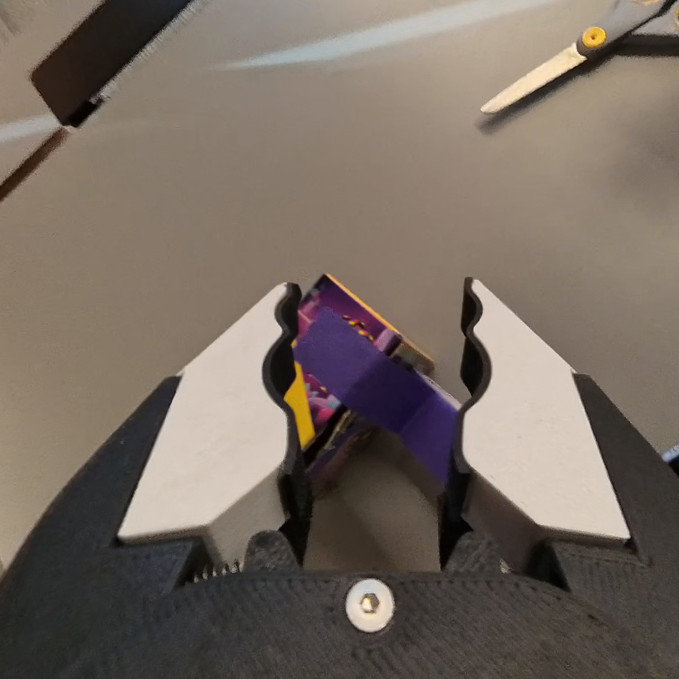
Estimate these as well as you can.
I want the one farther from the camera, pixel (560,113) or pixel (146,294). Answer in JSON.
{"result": "pixel (146,294)"}

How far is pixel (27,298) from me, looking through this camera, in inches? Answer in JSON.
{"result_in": 17.4}

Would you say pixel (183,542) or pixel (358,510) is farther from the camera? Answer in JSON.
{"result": "pixel (358,510)"}

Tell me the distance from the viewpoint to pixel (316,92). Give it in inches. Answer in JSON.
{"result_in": 14.6}

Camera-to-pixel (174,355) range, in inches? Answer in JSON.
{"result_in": 14.9}

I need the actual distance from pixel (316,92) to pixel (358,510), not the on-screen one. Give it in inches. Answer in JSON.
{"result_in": 14.2}

